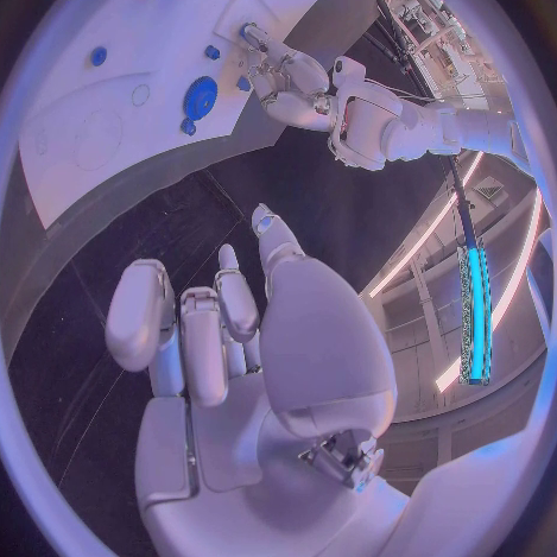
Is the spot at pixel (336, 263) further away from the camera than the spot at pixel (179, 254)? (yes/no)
Yes
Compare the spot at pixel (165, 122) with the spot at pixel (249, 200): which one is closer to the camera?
The spot at pixel (165, 122)
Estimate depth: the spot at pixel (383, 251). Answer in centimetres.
106.7 centimetres
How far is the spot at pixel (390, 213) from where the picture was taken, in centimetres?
94.3 centimetres
